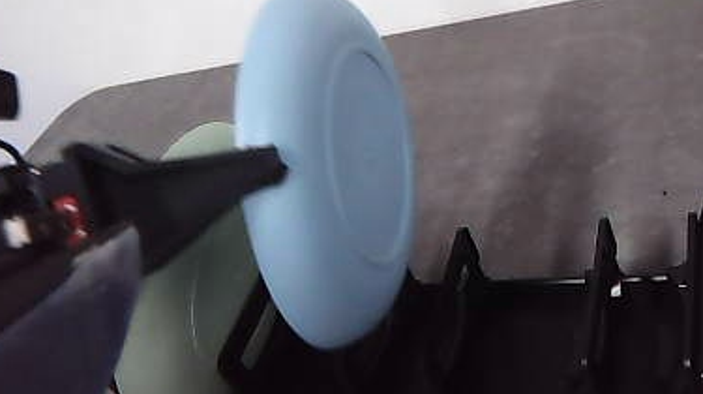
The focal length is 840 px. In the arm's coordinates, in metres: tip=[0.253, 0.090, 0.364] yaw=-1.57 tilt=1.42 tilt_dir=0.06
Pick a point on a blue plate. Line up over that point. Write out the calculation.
Blue plate: pixel (317, 85)
Going straight down, the gripper lands: below the picture
Offset right in the picture ≈ -0.096 m
Offset up in the picture ≈ 0.257 m
Picture right, in the arm's axes = (cos(yaw), sin(yaw)) = (cos(-1.57), sin(-1.57)) = (0.001, -1.000)
Picture up, in the arm's axes = (-sin(yaw), cos(yaw)) = (1.000, 0.001)
Move = offset right * picture right + offset up * picture up = -0.096 * (0.001, -1.000) + 0.257 * (1.000, 0.001) = (0.257, 0.096) m
Target = tip + move = (0.253, 0.090) + (0.257, 0.096) = (0.510, 0.186) m
Distance to move = sqrt(0.257^2 + 0.096^2) = 0.274 m
Lined up before the move (within 0.02 m)? 0.274 >= 0.02, so no
